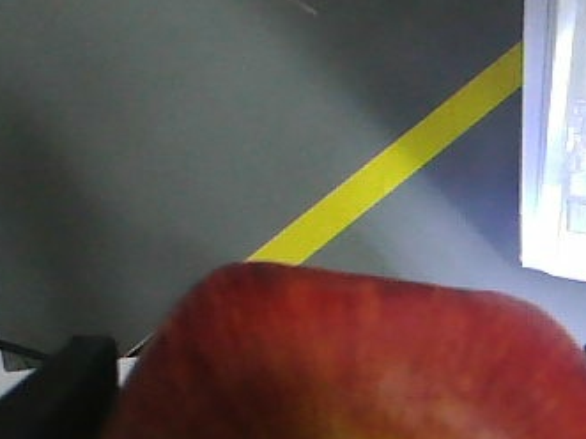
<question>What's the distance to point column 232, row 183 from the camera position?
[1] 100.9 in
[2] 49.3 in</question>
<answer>2</answer>
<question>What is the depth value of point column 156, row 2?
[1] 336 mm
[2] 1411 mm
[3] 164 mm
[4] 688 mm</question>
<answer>2</answer>
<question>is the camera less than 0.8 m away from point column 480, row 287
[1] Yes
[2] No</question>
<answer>2</answer>
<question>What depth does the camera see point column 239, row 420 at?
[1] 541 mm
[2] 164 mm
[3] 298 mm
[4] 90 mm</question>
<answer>4</answer>
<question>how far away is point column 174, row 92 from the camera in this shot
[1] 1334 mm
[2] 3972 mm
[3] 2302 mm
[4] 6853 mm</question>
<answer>1</answer>
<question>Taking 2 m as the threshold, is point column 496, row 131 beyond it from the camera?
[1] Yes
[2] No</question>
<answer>2</answer>
